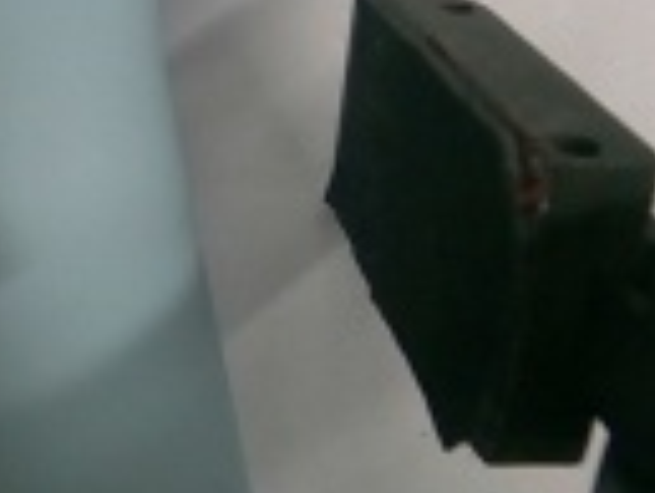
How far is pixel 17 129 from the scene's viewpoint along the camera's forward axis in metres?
0.080

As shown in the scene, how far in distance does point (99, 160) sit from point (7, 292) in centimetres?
1.2

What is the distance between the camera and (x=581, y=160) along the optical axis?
7.5 cm

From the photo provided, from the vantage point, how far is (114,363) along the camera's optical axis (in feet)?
0.271

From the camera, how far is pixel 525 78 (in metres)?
0.084

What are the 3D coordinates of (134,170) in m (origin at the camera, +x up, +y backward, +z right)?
(0.006, -0.084, -0.015)

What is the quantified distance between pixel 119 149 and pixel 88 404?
19 mm

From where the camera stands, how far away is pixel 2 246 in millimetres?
81

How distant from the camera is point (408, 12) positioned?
0.092 meters

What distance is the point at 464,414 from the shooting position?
0.085 m

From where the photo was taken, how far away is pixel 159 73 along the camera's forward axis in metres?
0.086

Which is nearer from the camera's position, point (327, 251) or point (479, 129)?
point (479, 129)

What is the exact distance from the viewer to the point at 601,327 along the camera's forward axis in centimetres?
8.0

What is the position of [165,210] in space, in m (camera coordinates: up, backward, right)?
(0.003, -0.086, -0.013)

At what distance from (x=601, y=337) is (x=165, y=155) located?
33 mm

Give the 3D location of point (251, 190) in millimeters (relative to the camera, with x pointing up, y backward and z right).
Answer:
(6, -111, -8)

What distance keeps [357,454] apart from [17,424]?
0.043 meters
